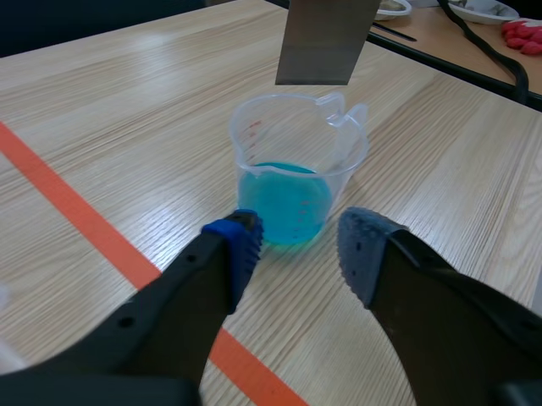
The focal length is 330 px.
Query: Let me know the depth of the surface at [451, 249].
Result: Approximately 282 millimeters.
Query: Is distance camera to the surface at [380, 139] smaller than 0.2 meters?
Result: No.
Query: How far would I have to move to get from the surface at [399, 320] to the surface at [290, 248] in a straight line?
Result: Approximately 159 millimeters.
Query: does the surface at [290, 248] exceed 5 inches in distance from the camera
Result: Yes.
